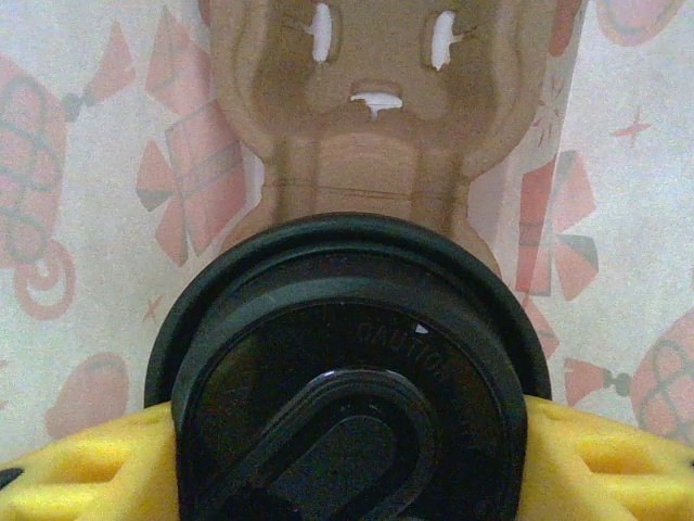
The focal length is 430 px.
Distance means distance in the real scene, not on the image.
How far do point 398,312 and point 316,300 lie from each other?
14mm

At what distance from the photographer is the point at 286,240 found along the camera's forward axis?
0.085 m

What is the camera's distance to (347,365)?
7.5 centimetres

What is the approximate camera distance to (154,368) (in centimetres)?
9.4

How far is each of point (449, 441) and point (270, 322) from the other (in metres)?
0.039

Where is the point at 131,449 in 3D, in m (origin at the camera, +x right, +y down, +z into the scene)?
(-0.036, 0.031, 0.069)

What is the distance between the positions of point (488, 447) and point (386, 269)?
0.037m

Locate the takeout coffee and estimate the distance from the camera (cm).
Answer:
(347, 368), 7.4 cm

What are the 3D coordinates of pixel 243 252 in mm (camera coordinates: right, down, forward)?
(-21, -2, 86)

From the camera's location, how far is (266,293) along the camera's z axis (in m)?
0.074

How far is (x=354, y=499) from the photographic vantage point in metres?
0.079

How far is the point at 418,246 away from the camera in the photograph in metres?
0.087

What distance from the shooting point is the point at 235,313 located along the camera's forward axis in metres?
0.074

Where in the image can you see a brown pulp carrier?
(368, 142)

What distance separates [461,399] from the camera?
0.076 meters

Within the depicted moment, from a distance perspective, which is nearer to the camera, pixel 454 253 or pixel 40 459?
pixel 40 459
